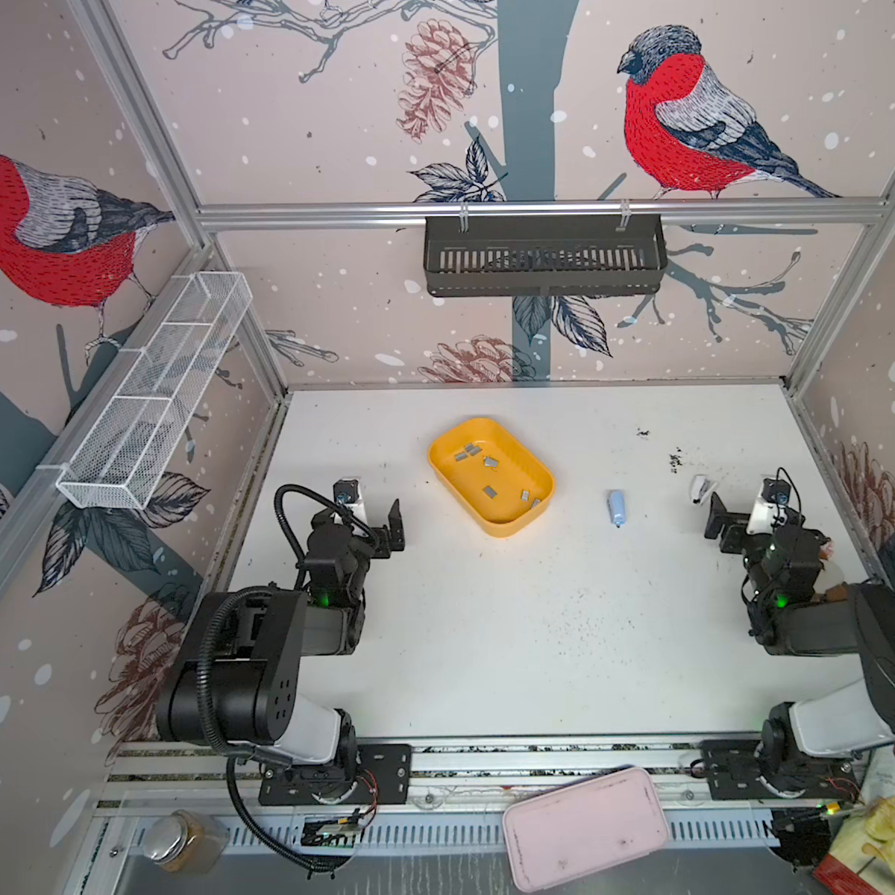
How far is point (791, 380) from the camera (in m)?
1.249
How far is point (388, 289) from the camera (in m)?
1.100
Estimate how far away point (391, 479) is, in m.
1.079
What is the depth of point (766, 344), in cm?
120.2
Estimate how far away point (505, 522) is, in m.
0.933
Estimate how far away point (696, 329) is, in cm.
117.6
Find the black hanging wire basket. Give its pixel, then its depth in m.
(503, 257), 1.075 m
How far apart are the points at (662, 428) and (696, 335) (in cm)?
22.5
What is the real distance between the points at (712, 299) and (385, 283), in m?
0.669
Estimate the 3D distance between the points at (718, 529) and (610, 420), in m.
0.367
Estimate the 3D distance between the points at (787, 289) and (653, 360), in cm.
30.0
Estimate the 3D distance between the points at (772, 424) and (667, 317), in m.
0.319
